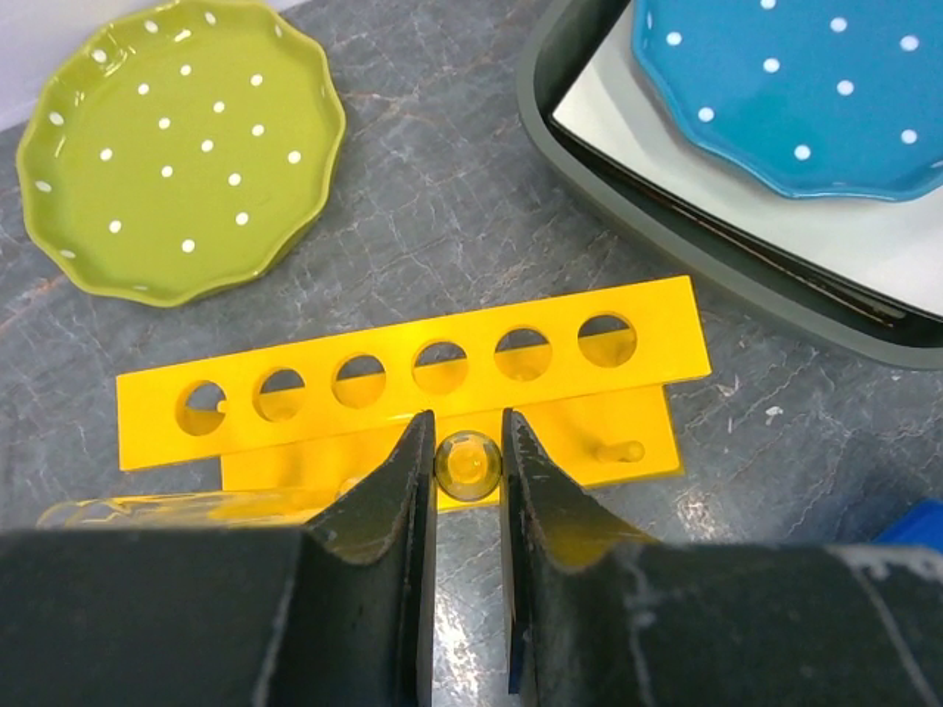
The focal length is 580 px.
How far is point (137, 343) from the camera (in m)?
0.330
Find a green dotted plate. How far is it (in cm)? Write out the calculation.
Position in the image: (179, 146)
Edge pixels: (61, 271), (300, 32)
Span in pixels = sqrt((300 - 61)**2 + (271 - 32)**2) = 338 px
Real span ~ 19.2 cm
Distance = focal length * real span / span in pixels = 580 * 19.2 / 338 = 32.9 cm
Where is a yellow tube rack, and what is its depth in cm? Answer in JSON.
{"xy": [400, 367], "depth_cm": 22.0}
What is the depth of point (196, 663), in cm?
3.0
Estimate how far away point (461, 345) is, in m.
0.219
